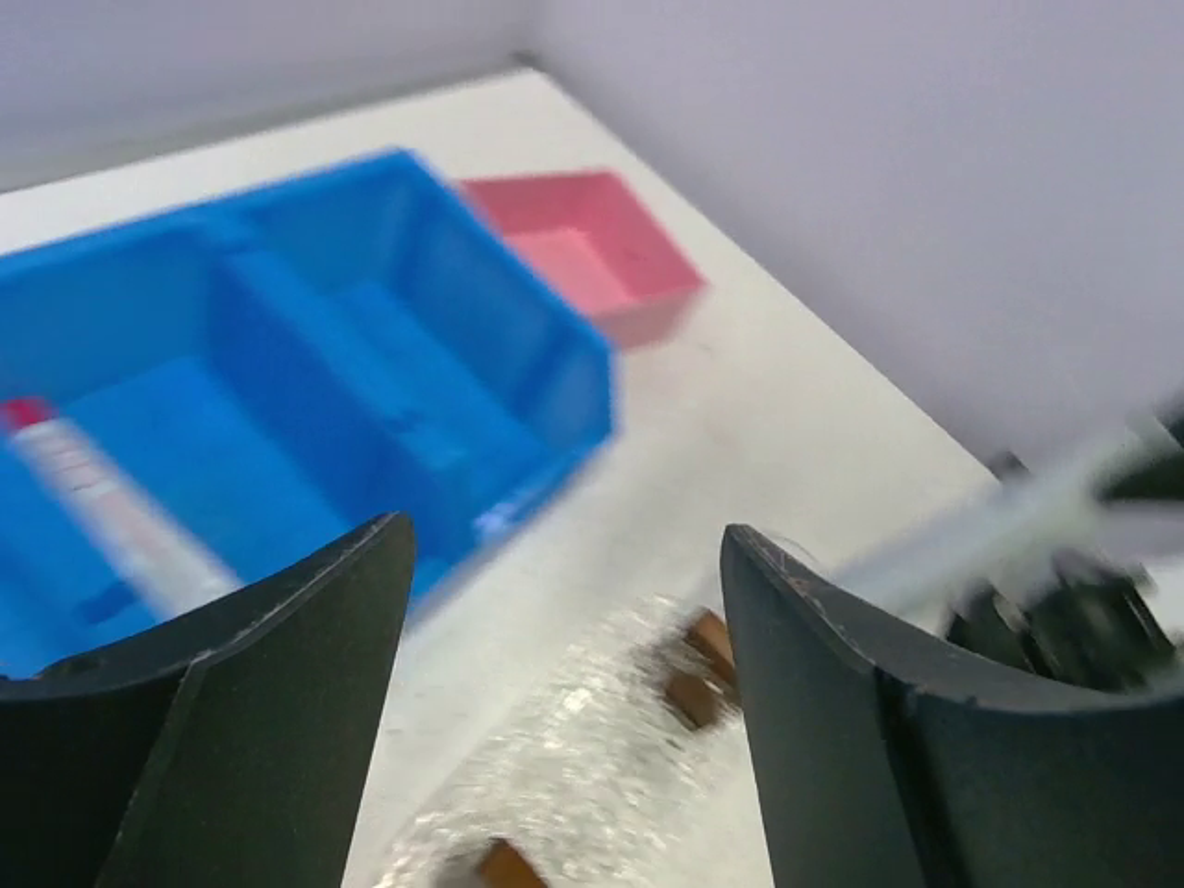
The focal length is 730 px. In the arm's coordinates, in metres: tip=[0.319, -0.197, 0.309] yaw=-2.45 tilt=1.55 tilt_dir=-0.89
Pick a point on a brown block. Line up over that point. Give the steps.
Brown block: pixel (500, 861)
Spot straight below the gripper: (339, 812)
Gap right in the picture ~ 0.060 m
Gap up in the picture ~ -0.026 m
Picture right, in the arm's axes = (cos(yaw), sin(yaw)) = (cos(-2.45), sin(-2.45)) = (-0.770, -0.638)
Picture up, in the arm's axes = (-sin(yaw), cos(yaw)) = (0.638, -0.770)
Move = gap right * picture right + gap up * picture up = 0.060 * (-0.770, -0.638) + (-0.026) * (0.638, -0.770) = (-0.063, -0.018) m
Goal = tip + move = (0.319, -0.197) + (-0.063, -0.018) = (0.256, -0.215) m
Length of the move = sqrt((-0.063)**2 + (-0.018)**2) = 0.066 m
Lined up to begin with (within 0.02 m)? 0.066 >= 0.02, so no
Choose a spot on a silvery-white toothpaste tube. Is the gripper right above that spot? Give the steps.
Silvery-white toothpaste tube: pixel (150, 550)
Spot straight below the gripper: (339, 812)
Gap right in the picture ~ -0.121 m
Gap up in the picture ~ 0.104 m
Picture right, in the arm's axes = (cos(yaw), sin(yaw)) = (cos(-2.45), sin(-2.45)) = (-0.770, -0.638)
Picture up, in the arm's axes = (-sin(yaw), cos(yaw)) = (0.638, -0.770)
Move = gap right * picture right + gap up * picture up = -0.121 * (-0.770, -0.638) + 0.104 * (0.638, -0.770) = (0.160, -0.003) m
Goal = tip + move = (0.319, -0.197) + (0.160, -0.003) = (0.479, -0.200) m
Length of the move = sqrt(0.160**2 + (-0.003)**2) = 0.160 m
Lined up (within 0.02 m)? 0.160 >= 0.02, so no
